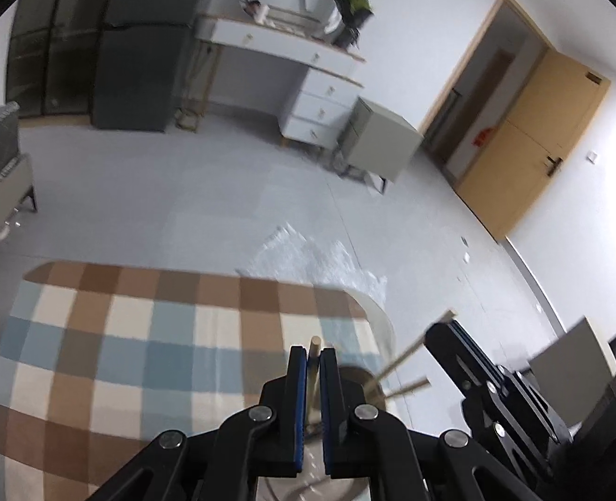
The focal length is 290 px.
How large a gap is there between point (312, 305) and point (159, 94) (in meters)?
1.466

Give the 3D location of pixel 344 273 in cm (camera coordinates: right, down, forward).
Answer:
(13.1, 8.4, 103.9)

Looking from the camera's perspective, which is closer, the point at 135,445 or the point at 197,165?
the point at 135,445

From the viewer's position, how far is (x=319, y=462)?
189 mm

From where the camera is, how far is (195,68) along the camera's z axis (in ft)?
4.949

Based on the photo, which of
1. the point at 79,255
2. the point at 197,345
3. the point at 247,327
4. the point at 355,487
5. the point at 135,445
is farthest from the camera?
the point at 79,255

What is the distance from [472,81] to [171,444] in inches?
179.21

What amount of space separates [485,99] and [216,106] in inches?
131.47

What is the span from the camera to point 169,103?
130.8 centimetres

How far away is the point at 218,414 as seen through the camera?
28.2cm

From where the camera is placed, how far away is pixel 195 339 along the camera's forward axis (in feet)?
1.119

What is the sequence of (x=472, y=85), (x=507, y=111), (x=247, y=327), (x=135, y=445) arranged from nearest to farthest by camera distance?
(x=135, y=445) < (x=247, y=327) < (x=507, y=111) < (x=472, y=85)

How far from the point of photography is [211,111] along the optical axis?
5.879 ft

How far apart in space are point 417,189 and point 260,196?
145.4cm

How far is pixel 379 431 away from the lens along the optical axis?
2.42 inches

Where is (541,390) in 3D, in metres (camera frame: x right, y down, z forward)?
(1.045, 0.577, 0.850)

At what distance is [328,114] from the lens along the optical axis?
62.84 inches

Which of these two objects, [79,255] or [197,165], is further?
[197,165]

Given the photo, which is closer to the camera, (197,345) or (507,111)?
(197,345)

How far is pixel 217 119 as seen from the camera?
174.6 centimetres

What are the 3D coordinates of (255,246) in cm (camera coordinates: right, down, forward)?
(-18.8, -1.7, 103.3)

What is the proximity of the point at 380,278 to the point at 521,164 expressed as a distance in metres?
2.067

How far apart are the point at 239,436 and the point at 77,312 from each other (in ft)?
1.215
